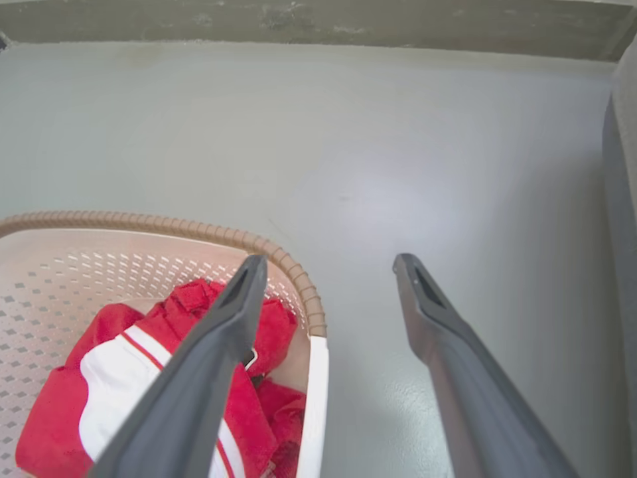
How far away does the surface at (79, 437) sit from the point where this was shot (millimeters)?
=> Approximately 235 mm
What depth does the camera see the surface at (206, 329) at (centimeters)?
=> Approximately 7.6 cm
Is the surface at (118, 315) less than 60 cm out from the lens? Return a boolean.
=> True
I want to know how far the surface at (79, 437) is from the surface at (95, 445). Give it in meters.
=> Approximately 0.021 m
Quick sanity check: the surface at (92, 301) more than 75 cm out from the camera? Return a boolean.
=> False
